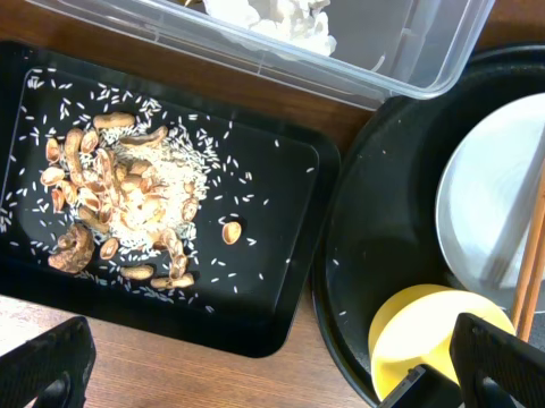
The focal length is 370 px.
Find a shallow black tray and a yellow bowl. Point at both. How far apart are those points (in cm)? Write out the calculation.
Shallow black tray: pixel (0, 266), depth: about 31.1 cm
Yellow bowl: pixel (414, 339), depth: about 32.7 cm
Gap across the image: about 36.5 cm
Depth gap = 32.7 - 31.1 = 1.6 cm
Straight-line distance = sqrt(gap across the image^2 + depth gap^2) = sqrt(36.5^2 + 1.6^2) = 36.5 cm
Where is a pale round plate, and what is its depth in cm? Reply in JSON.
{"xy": [487, 186], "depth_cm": 31.9}
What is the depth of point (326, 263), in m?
0.325
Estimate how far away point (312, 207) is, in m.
0.314
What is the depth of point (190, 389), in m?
0.344
